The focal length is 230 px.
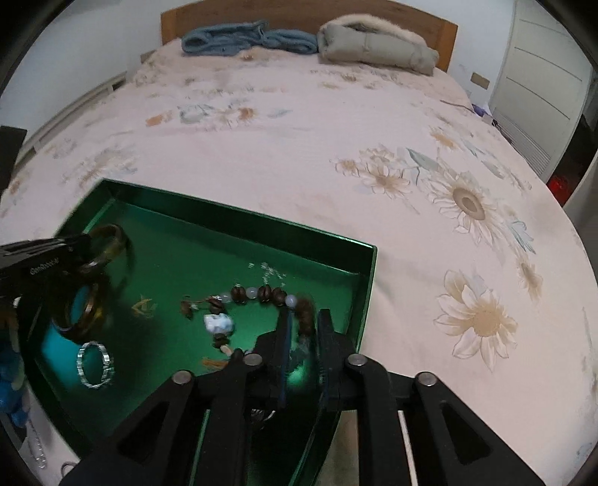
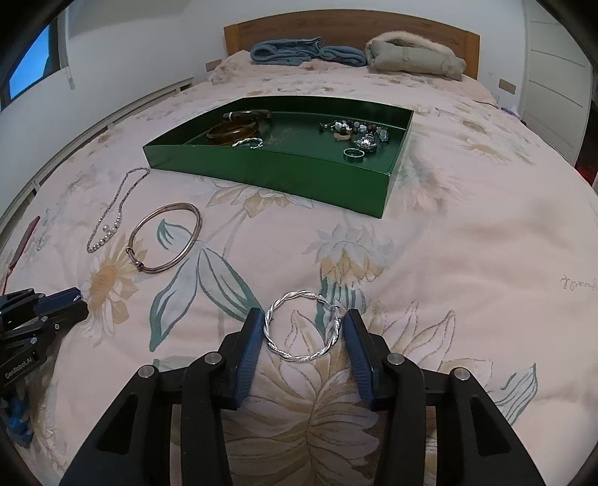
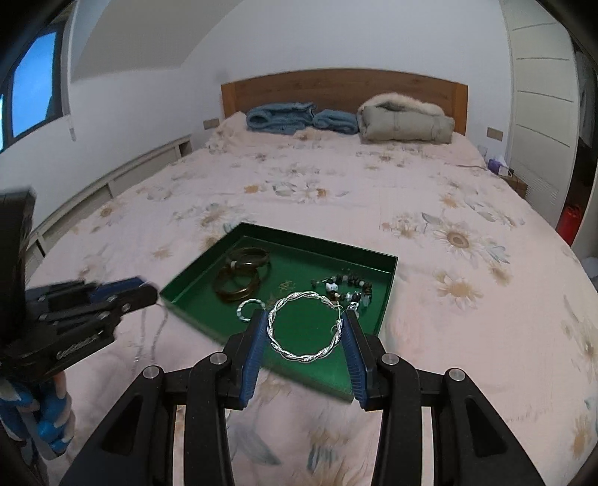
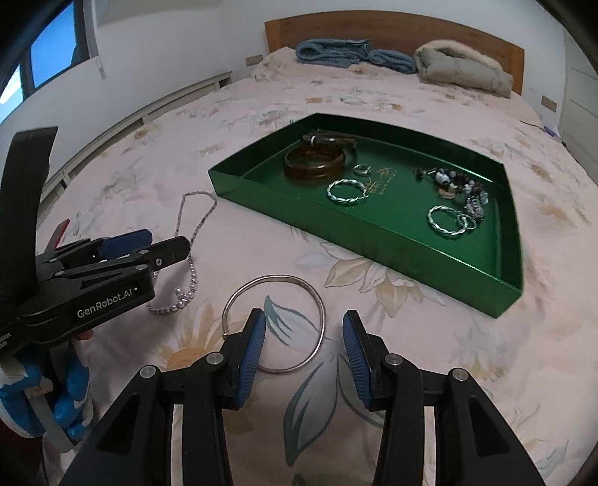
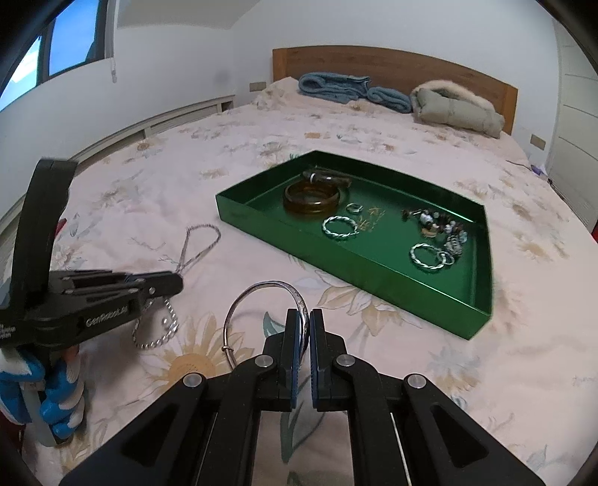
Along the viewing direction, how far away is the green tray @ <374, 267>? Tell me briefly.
Depth: 17.2 centimeters.
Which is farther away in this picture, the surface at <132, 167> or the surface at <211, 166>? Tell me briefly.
That would be the surface at <132, 167>.
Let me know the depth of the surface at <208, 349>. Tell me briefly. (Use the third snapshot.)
I'd say 25.8 centimeters.
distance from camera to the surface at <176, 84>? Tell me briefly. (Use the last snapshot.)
Maybe 111.7 centimeters.
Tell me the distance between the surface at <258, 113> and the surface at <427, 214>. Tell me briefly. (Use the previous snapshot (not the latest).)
It's about 49.1 centimeters.
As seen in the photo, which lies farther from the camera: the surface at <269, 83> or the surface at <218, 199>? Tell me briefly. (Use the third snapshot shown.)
That's the surface at <269, 83>.
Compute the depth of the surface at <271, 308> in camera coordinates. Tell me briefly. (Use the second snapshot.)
Somewhere near 10.9 centimeters.
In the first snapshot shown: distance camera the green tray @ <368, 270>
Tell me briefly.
It's 14.2 centimeters away.
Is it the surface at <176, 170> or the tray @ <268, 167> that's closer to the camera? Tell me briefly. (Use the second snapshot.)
That would be the tray @ <268, 167>.
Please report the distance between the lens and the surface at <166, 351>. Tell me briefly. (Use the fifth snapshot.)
Roughly 14.3 centimeters from the viewpoint.
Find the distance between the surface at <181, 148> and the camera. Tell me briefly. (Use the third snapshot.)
About 174.3 centimeters.
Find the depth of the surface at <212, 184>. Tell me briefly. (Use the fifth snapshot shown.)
35.7 centimeters.
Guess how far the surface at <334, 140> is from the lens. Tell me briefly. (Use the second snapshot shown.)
Somewhere near 23.5 centimeters.
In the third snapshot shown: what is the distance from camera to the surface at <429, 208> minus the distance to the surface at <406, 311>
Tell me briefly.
Around 22.3 centimeters deeper.
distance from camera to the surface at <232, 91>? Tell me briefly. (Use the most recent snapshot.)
Approximately 165.4 centimeters.
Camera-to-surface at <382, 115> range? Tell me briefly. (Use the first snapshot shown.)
Approximately 36.4 centimeters.
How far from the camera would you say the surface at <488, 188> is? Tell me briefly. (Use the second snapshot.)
Around 15.7 centimeters.
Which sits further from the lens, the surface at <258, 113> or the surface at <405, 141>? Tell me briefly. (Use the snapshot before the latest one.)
Probably the surface at <258, 113>.
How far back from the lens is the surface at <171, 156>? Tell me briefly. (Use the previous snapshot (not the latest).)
About 38.6 centimeters from the camera.
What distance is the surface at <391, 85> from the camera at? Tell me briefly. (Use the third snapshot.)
It's 117.4 centimeters away.
